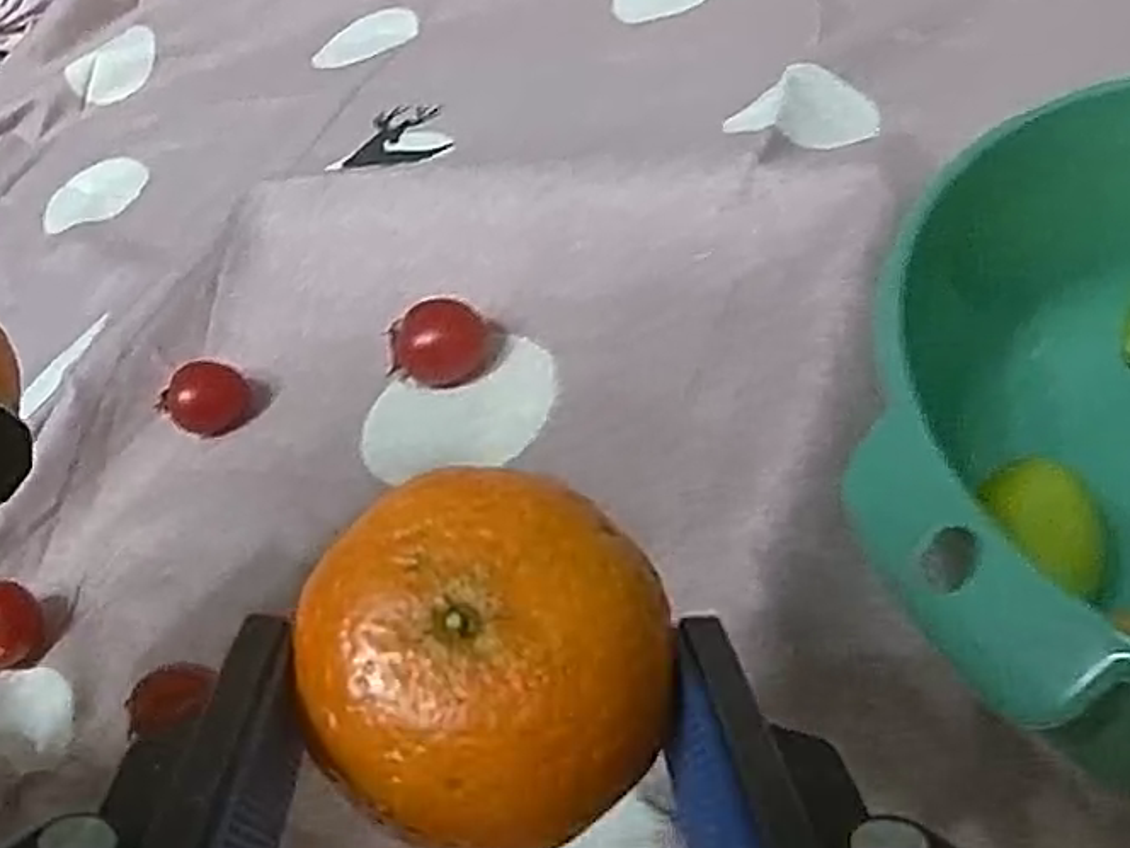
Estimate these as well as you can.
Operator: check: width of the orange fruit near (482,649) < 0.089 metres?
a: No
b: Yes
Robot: b
